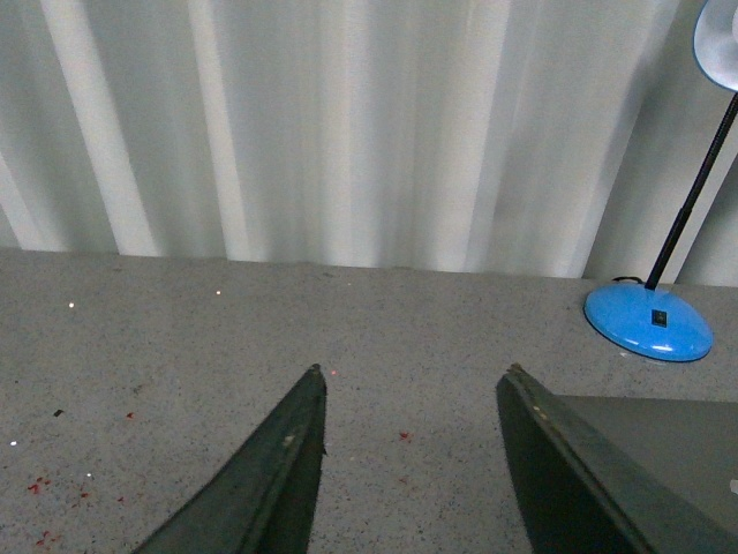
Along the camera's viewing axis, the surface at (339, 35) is 48 centimetres out.
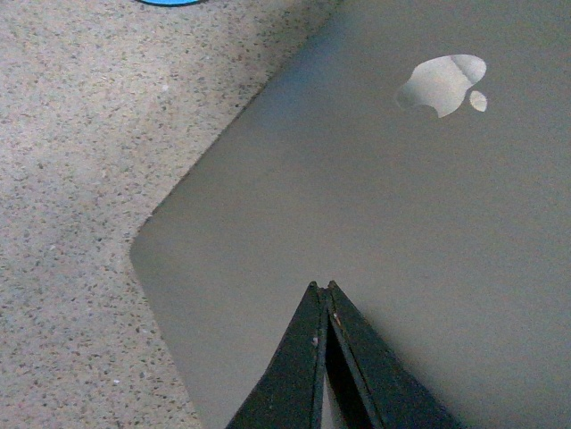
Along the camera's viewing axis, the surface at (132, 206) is 22 centimetres out.
